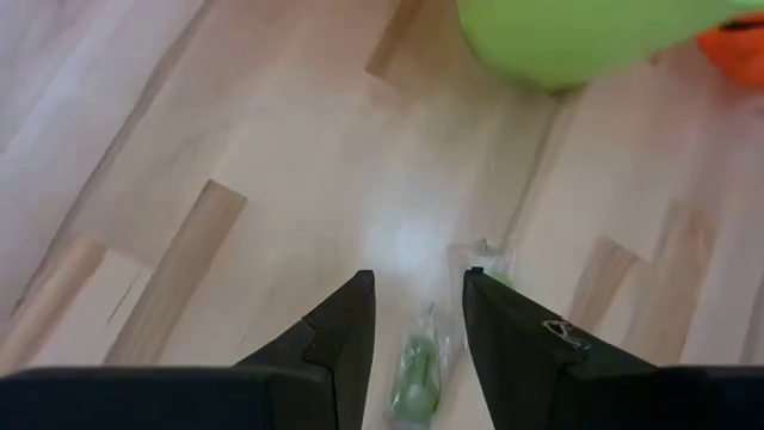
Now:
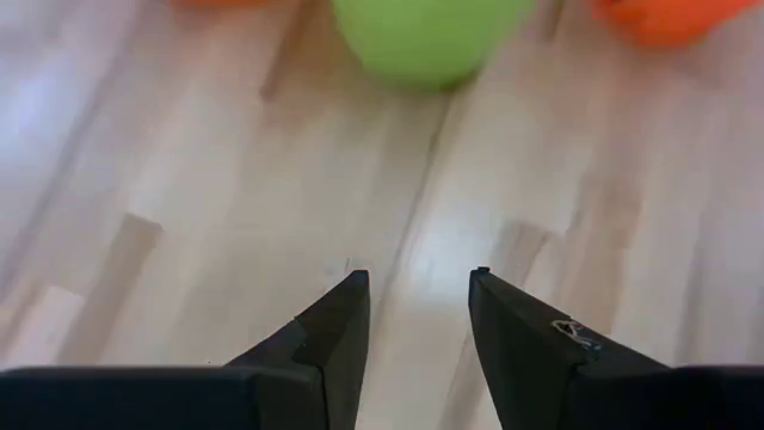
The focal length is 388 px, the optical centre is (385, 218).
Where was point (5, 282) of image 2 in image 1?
[60, 239]
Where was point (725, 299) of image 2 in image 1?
out of view
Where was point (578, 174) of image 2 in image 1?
[667, 201]
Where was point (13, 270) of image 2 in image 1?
[71, 227]
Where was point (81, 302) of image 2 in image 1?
[150, 274]
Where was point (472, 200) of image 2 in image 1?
[570, 212]
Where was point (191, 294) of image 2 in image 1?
[277, 278]
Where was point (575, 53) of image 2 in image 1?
[675, 79]
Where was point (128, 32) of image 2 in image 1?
out of view
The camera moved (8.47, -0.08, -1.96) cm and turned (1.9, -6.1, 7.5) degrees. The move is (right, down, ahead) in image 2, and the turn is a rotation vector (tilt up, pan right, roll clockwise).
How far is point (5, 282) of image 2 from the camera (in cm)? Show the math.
Same point in image 1: (60, 239)
Lens distortion: small
Without the rotation = (60, 239) rotated by (-1.9, 6.1, -7.5) degrees = (129, 286)
Disparity in x = 129 - 5 = 124 px
Pixels from centre = 129 - 385 = -256 px
Depth = (focal length * move right - pixels from centre * move ahead) / disparity = (388 * 8.47 - (-256) * (-1.96)) / 124 = (3286.36 - 501.76) / 124 = 2784.6 / 124 = 22.5 cm
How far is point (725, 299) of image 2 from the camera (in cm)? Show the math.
Same point in image 1: out of view, so can't triangulate
Estimated depth ~ 25.0 cm
